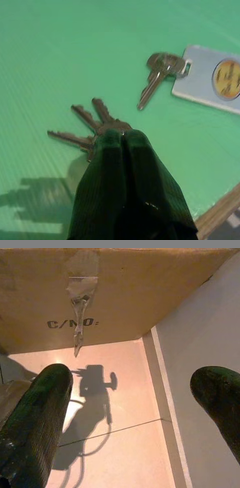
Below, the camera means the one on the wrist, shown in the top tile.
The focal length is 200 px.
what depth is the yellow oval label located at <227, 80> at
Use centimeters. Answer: Roughly 15.5 centimeters from the viewpoint.
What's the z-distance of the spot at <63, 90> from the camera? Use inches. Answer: I'd estimate 6.1 inches.
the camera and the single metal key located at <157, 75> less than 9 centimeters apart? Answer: No
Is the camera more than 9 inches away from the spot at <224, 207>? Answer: No
